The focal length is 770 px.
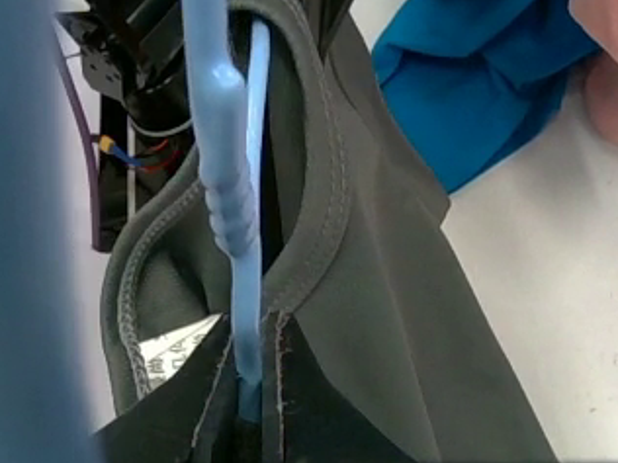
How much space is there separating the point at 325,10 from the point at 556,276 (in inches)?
12.69

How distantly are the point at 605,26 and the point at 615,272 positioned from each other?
0.168 meters

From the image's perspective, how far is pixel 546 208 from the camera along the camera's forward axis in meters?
0.494

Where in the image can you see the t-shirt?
(394, 266)

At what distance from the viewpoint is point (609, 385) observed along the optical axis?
426mm

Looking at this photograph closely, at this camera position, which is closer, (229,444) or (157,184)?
(229,444)

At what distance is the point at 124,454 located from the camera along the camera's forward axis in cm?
7.9

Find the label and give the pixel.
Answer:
(180, 340)

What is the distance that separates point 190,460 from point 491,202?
1.478 feet

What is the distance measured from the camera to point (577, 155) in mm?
509

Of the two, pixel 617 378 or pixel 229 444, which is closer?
pixel 229 444

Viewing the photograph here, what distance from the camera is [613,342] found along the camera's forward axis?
1.437ft

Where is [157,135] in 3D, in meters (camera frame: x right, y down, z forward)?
(-0.115, -0.072, 0.578)

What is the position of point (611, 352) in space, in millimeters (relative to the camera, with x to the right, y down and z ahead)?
(171, 69, 436)

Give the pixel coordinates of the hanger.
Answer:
[223, 114]

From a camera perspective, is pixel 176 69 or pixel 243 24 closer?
pixel 243 24

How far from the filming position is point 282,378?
0.106 metres

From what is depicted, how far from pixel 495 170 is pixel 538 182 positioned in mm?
29

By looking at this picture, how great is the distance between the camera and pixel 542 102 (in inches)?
20.53

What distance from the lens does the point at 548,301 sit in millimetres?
460
